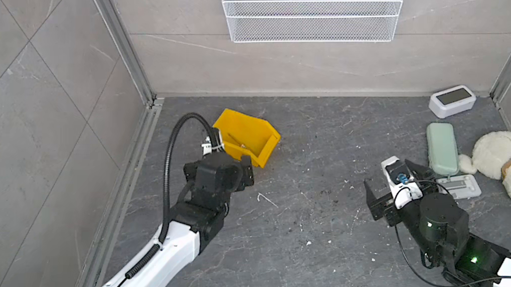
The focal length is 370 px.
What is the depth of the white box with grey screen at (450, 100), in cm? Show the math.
Edges: (428, 108), (473, 93)
Real size ≈ 15.6 cm
Size in pixels = sqrt((473 - 428)^2 + (108 - 93)^2) = 47 px
Depth = focal length * real size / size in pixels = 370 * 15.6 / 47 = 122.8 cm
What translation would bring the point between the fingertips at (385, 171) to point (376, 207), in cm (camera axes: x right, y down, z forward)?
-3.3, 5.9, -7.3
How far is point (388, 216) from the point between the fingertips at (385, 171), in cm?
11.0
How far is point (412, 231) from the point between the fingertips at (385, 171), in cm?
15.0
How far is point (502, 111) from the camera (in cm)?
126.5
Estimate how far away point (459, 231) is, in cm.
53.9
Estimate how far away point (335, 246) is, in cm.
90.6
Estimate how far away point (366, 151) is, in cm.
109.2
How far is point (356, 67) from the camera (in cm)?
119.1
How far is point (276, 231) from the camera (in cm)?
92.9
